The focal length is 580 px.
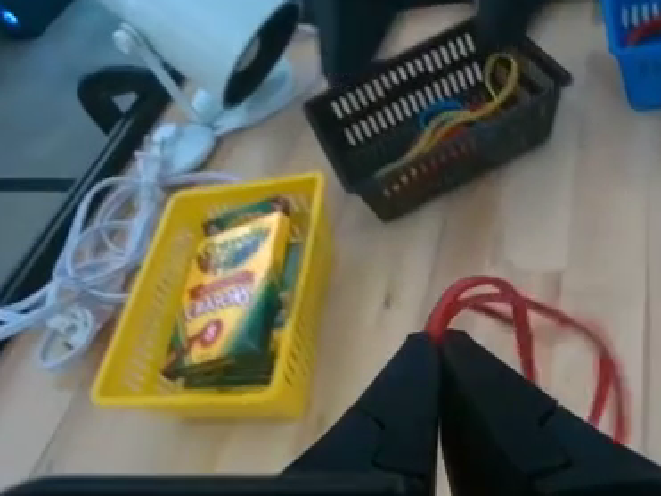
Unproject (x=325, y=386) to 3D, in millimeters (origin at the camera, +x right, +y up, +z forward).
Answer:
(-2, -80, 336)

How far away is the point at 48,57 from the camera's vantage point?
9.944ft

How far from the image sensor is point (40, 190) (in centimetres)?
228.4

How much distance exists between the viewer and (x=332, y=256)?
1.260 feet

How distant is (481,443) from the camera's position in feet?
0.234

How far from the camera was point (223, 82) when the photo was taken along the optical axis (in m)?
0.462

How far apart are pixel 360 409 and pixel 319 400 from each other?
268 millimetres

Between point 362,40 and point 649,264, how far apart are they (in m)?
0.240

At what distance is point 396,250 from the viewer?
379mm

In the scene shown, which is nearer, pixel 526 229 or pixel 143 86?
pixel 526 229

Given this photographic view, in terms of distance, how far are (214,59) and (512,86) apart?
0.224m

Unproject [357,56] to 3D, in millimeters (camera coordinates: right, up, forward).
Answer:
(7, 48, 144)

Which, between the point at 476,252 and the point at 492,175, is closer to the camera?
the point at 476,252

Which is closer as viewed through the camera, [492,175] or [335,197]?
[492,175]

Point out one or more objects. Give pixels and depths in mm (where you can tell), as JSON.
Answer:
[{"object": "red rubber band", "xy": [522, 327]}, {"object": "black mesh tray", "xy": [437, 109]}, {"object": "yellow tray", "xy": [275, 350], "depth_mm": 314}, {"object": "crayon box", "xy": [234, 270], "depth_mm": 357}]

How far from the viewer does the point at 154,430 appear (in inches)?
14.29

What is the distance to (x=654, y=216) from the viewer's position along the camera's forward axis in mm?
320

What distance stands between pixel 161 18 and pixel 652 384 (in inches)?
16.31
